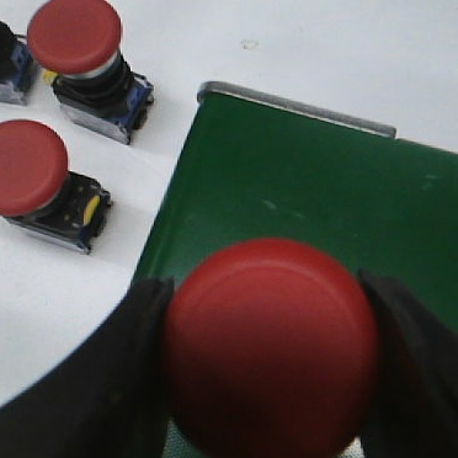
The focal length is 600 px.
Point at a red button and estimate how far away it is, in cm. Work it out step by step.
Position in the image: (16, 170)
Endpoints: (14, 121), (14, 216)
Size in pixels = 216 - 121 = 95 px
Real size ≈ 3.6 cm
Depth = focal length × real size / size in pixels = 600 × 3.6 / 95 = 22.7 cm
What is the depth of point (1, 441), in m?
0.065
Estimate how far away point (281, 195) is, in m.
0.224
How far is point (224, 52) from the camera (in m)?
0.325
